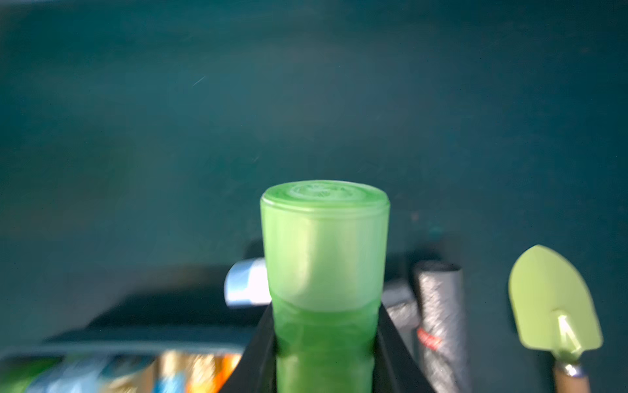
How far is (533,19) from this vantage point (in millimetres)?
267

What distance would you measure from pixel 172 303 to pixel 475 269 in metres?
0.39

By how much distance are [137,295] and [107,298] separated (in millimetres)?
50

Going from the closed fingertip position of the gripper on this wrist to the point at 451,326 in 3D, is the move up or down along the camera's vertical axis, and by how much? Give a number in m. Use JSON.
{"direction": "down", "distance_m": 0.079}

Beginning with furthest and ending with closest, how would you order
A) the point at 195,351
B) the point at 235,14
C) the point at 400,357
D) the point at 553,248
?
1. the point at 235,14
2. the point at 553,248
3. the point at 195,351
4. the point at 400,357

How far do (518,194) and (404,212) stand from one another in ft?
0.43

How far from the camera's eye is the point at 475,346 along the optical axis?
254 mm

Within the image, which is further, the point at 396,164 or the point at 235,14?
the point at 235,14

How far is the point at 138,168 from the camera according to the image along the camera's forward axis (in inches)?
12.76

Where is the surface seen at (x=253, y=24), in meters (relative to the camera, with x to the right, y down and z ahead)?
(-0.084, -0.217, 0.313)

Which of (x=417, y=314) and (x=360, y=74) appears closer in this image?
(x=417, y=314)

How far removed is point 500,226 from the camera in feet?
0.85

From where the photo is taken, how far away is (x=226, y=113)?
12.23 inches

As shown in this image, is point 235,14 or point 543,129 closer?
point 543,129

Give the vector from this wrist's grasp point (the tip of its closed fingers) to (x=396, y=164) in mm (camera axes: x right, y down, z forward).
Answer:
(101, -79, 183)

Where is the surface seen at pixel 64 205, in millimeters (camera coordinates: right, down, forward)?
(-382, 25, 338)

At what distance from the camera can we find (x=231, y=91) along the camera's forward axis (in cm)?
31.2

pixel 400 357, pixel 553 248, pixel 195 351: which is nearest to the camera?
pixel 400 357

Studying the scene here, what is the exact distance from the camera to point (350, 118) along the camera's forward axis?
0.946ft

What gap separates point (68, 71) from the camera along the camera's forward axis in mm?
351

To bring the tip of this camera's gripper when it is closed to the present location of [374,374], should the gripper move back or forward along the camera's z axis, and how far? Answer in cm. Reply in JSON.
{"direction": "back", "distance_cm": 1.8}

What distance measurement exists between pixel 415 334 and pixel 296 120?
0.931ft

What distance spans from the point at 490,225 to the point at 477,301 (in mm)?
84

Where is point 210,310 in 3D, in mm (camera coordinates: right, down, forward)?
(-138, 154, 297)

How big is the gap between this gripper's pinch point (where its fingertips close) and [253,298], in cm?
18.3

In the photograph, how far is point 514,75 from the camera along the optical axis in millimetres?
266

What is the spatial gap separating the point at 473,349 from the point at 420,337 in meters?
0.08
